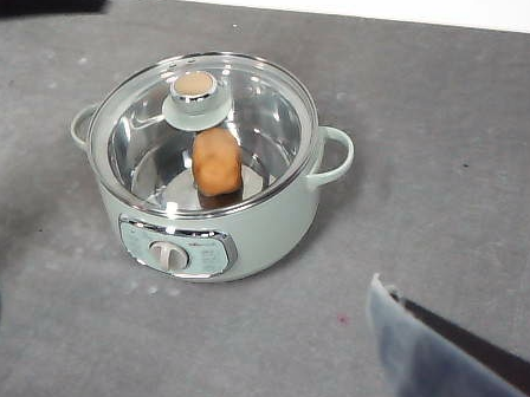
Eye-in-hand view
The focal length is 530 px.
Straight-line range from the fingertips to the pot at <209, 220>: 349mm.
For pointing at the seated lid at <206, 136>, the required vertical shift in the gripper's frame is down.
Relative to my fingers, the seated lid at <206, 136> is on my right.
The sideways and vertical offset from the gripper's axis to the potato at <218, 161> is 26mm to the right and 101mm down.
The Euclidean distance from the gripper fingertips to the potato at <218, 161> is 436mm.
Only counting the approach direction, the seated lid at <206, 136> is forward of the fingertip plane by 433mm.
